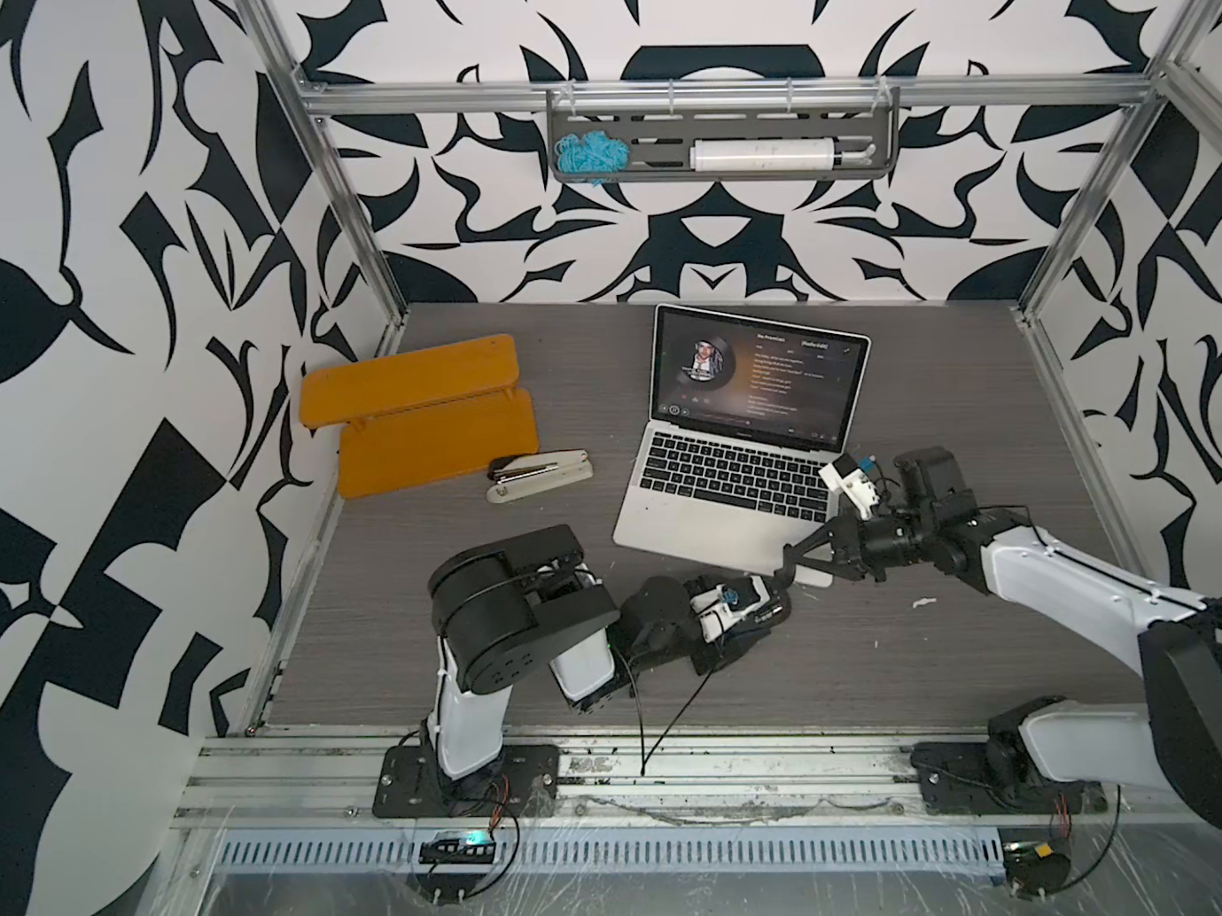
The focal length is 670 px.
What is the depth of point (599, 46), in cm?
90.7
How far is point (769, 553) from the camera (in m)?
0.918
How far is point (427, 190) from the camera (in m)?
1.072
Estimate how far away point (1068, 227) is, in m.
1.112
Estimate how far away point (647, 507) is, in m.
0.962
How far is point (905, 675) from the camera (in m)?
0.827
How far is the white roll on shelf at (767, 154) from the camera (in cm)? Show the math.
Real span ≈ 20.5 cm
Opposite edges: (691, 154), (843, 154)
Span in pixels = 843 − 691 = 152 px
Depth = focal length × real span / span in pixels = 670 × 20.5 / 152 = 90.4 cm
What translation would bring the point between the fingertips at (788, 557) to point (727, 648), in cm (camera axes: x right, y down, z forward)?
-7.4, 10.4, -1.6
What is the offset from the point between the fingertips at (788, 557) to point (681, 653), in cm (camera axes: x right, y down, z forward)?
-13.0, 10.0, -3.9
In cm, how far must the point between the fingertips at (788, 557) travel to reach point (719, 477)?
20.5
